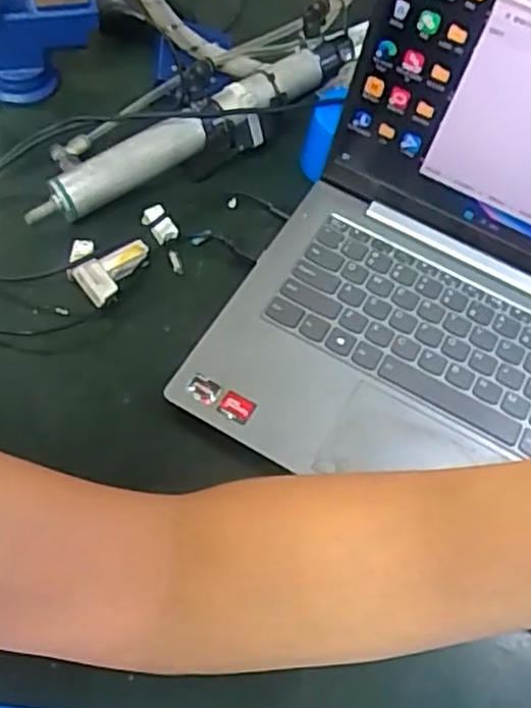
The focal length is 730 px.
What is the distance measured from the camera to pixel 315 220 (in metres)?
0.529

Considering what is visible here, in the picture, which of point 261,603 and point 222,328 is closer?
point 261,603

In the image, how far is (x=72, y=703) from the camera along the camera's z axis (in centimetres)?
35.4

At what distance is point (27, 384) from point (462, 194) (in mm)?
316

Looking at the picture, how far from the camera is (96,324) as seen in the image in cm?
47.3

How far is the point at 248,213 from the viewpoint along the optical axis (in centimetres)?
54.5

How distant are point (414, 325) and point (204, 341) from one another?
0.141 meters

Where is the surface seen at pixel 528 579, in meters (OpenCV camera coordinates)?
(0.097, 0.084, 0.275)

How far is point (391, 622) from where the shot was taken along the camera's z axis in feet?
0.965

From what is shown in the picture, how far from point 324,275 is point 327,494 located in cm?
22.7

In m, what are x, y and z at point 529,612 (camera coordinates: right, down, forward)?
(0.100, 0.098, 0.281)

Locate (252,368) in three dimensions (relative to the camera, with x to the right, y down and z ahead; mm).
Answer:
(-9, 9, 455)

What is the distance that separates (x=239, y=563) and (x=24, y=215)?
12.33 inches

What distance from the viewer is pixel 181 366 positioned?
0.450m

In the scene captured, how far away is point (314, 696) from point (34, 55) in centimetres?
49.2

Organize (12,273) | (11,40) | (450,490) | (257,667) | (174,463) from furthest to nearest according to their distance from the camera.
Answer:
(11,40) > (12,273) > (174,463) > (257,667) > (450,490)

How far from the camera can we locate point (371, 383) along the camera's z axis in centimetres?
46.2

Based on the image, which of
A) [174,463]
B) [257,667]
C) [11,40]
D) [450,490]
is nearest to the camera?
[450,490]

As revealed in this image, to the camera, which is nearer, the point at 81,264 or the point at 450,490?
the point at 450,490

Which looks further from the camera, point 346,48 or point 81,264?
point 346,48

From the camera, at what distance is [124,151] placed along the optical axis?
0.509 m

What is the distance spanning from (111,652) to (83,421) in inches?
6.13

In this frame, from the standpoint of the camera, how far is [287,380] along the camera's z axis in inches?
17.85
